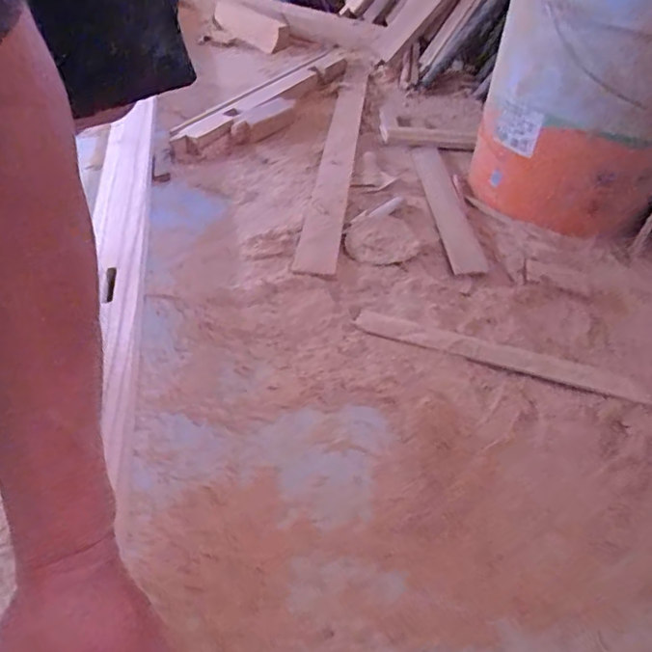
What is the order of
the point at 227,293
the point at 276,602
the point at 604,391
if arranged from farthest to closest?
1. the point at 227,293
2. the point at 604,391
3. the point at 276,602

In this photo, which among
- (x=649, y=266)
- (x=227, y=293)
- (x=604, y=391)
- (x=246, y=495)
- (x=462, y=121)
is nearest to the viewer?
(x=246, y=495)

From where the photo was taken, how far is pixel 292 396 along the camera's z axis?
55.5cm

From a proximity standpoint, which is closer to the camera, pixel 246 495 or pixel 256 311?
pixel 246 495

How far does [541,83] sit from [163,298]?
1.815 ft

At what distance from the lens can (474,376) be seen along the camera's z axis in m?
0.598

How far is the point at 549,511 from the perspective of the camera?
50.4 centimetres

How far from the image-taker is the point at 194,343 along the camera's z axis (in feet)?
1.942

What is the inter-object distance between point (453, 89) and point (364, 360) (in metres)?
1.089

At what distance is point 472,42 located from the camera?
4.614ft

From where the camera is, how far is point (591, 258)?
81.8 cm

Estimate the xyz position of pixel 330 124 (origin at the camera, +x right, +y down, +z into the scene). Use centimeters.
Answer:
(0.8, -38.5, 109.0)

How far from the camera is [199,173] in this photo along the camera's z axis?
900 millimetres

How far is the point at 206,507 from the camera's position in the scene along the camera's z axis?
449 mm

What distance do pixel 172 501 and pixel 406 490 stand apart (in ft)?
0.639

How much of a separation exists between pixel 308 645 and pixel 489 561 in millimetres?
158

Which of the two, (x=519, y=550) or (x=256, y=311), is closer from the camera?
(x=519, y=550)

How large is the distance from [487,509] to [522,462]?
0.243ft

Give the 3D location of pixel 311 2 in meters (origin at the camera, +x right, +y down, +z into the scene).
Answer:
(-0.043, -0.925, 1.626)

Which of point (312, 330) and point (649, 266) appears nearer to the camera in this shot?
point (312, 330)

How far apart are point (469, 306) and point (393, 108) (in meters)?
0.722

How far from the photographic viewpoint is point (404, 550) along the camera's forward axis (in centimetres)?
44.5

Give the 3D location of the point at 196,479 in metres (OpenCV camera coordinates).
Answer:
(-0.107, 0.127, 0.470)
